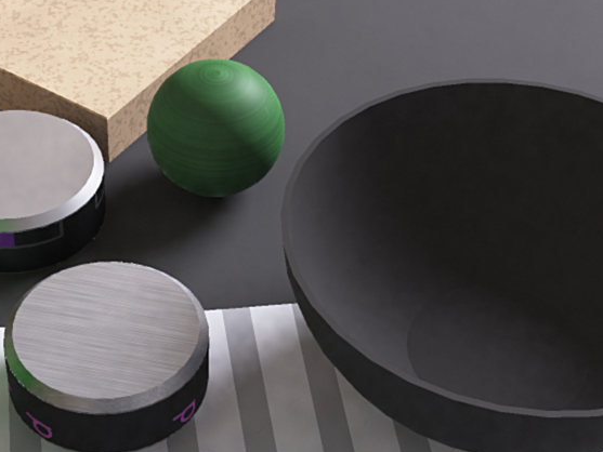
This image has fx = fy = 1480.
nearer of the bowl at <519, 265> and the can at <107, 358>: The can
depth at the ball at <215, 128>: 68.3 centimeters
depth of pixel <206, 138>: 68.3 centimeters
distance camera to pixel <433, 296>: 67.8 centimeters
